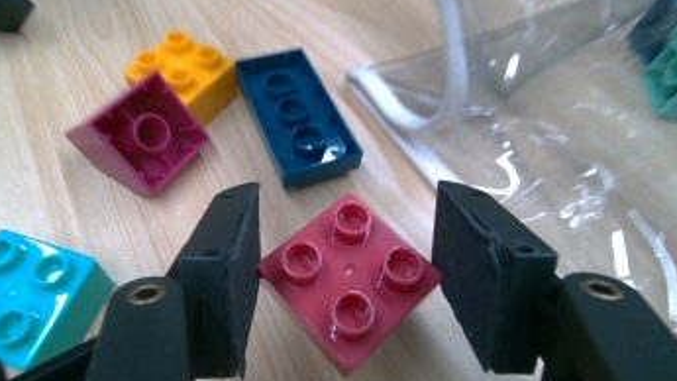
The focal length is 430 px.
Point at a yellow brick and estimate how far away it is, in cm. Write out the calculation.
Location: (183, 67)
Endpoints: (143, 49), (232, 98)
Apparent size = sqrt((232 - 143)**2 + (98 - 49)**2) = 102 px
Real size ~ 3.9 cm
Depth = focal length * real size / apparent size = 430 * 3.9 / 102 = 16.4 cm
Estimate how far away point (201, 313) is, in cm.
7.1
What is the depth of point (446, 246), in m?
0.10
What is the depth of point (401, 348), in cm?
13.3
